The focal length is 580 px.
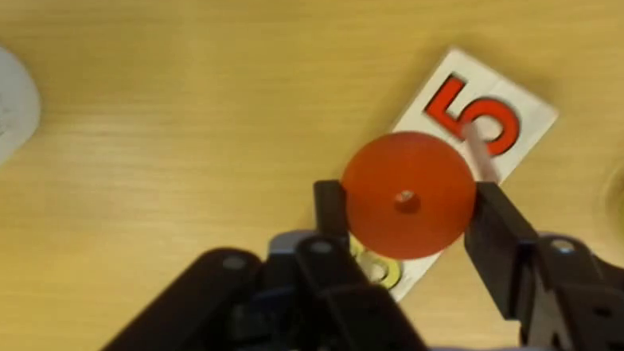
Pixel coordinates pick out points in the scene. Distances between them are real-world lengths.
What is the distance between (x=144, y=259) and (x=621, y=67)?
253 millimetres

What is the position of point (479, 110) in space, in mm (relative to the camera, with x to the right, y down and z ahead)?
(71, -28, 249)

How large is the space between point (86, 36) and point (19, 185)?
0.098 m

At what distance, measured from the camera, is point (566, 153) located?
26.5 cm

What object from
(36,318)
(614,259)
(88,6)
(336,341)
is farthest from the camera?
(36,318)

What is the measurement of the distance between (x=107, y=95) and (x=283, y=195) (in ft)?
0.328

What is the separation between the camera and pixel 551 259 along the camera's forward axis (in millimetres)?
124

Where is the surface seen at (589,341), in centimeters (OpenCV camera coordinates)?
(4.3, 2.5, 9.2)

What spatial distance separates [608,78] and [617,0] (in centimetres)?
3.3

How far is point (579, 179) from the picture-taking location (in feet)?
0.884

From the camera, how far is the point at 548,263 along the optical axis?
0.401 ft

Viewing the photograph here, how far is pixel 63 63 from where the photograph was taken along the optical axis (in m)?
0.279

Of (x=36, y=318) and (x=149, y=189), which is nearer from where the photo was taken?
(x=149, y=189)

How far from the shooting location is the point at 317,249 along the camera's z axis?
0.410 ft

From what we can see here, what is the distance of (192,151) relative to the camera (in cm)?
29.1

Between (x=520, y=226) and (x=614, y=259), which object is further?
(x=614, y=259)

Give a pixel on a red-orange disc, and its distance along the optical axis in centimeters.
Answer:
[408,171], 16.1 centimeters

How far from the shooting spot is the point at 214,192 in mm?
299
